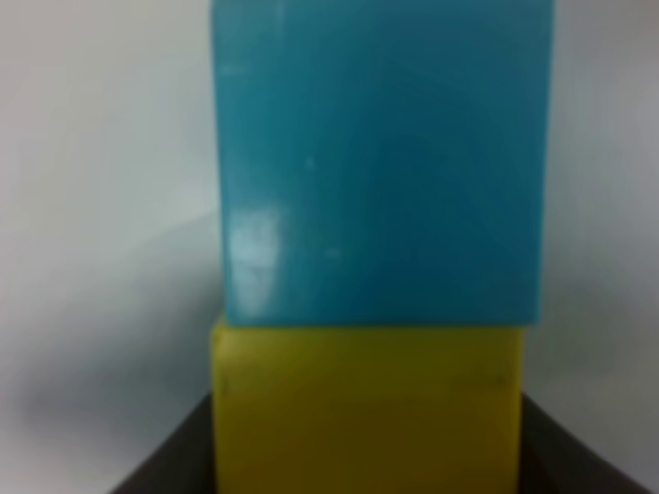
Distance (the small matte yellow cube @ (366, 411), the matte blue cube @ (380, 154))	4 centimetres
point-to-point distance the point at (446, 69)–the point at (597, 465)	6 centimetres
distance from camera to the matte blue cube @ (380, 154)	8 centimetres
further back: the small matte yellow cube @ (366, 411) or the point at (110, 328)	the point at (110, 328)
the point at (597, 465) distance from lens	8 centimetres
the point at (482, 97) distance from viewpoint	8 centimetres
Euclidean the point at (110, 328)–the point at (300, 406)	5 centimetres
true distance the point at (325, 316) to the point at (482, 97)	4 centimetres
